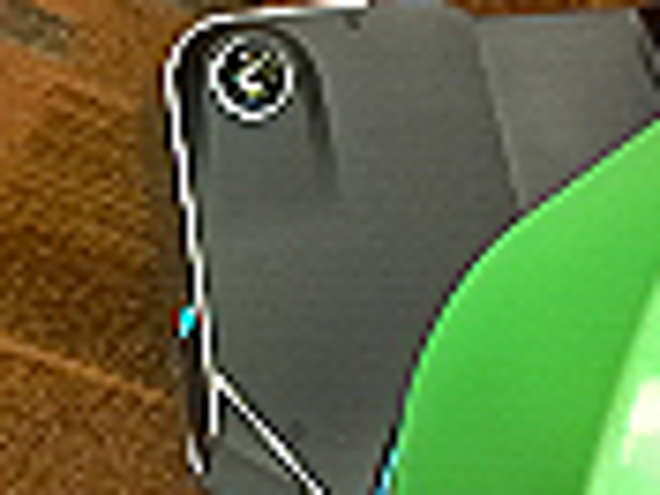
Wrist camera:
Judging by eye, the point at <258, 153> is four hundred forty-seven millimetres from the camera.
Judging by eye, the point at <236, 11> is seven hundred seventy-seven millimetres from the camera.
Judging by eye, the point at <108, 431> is six hundred seventy-one millimetres from the camera.
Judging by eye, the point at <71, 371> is six hundred seventy-two millimetres from the camera.
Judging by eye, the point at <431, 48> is five hundred one millimetres from the camera.
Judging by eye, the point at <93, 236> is six hundred ninety-eight millimetres from the camera.
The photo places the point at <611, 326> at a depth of one hundred millimetres.
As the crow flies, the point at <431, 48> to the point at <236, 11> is three hundred fifty-one millimetres.
